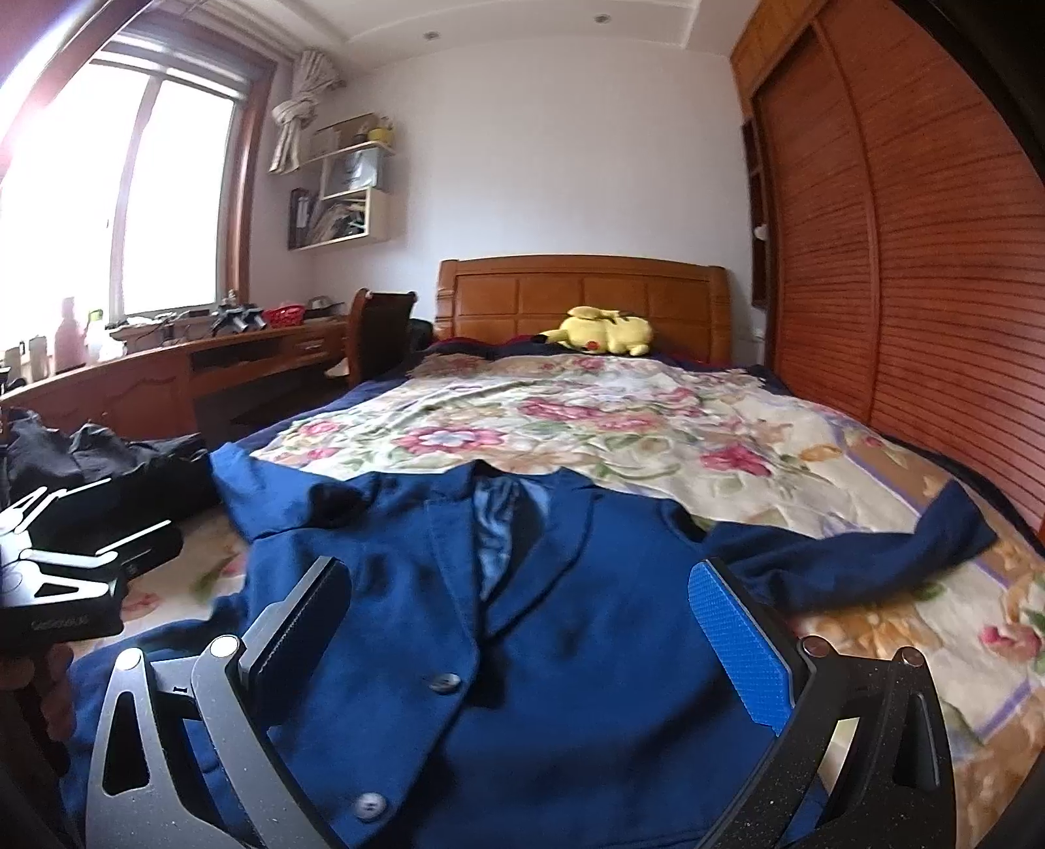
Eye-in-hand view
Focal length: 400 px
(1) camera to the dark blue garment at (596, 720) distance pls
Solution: About 0.18 m
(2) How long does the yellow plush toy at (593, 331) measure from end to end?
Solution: About 0.38 m
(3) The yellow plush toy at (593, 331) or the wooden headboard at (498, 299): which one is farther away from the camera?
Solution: The wooden headboard
